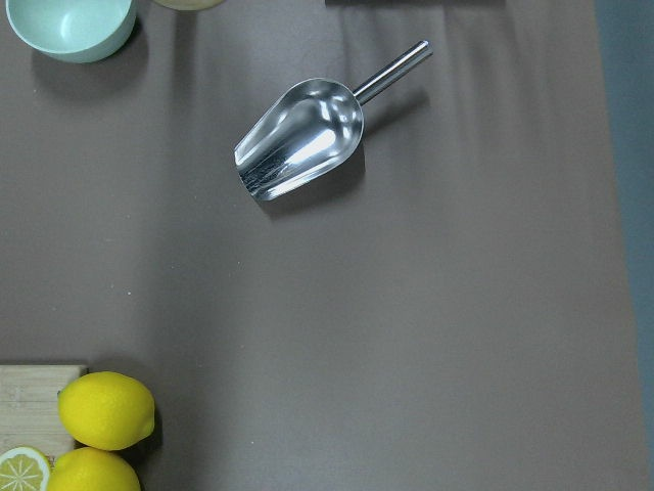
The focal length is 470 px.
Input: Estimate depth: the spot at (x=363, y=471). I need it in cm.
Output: Estimated at 46 cm.
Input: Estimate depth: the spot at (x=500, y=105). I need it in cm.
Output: Estimated at 53 cm.
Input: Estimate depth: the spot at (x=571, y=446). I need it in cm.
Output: Estimated at 47 cm.
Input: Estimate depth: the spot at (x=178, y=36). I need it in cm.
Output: Estimated at 55 cm.
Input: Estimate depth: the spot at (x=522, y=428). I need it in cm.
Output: Estimated at 47 cm.
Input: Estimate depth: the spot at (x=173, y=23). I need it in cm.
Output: Estimated at 55 cm.
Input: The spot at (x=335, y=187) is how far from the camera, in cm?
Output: I'd say 51 cm.
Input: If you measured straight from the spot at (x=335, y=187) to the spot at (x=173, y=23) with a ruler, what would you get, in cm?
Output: Close to 28 cm.
